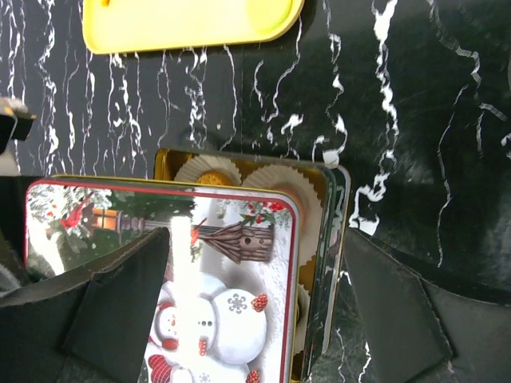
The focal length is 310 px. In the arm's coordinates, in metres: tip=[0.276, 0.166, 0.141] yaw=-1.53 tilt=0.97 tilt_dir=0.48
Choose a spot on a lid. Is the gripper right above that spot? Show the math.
Lid: pixel (219, 303)
Where the gripper would land: (275, 230)
Error right in the image ≈ -0.030 m
Error up in the image ≈ -0.042 m
Image right, in the arm's axes = (cos(yaw), sin(yaw)) = (cos(-1.53), sin(-1.53)) = (0.041, -0.999)
Image up, in the arm's axes = (-sin(yaw), cos(yaw)) = (0.999, 0.041)
Move = error right × image right + error up × image up = -0.030 × (0.041, -0.999) + (-0.042) × (0.999, 0.041) = (-0.043, 0.028) m
New position = tip + move = (0.276, 0.166) + (-0.043, 0.028) = (0.233, 0.194) m
Length of the move = √((-0.043)² + 0.028²) = 0.051 m
Lined up (within 0.02 m)? 0.051 ≥ 0.02, so no
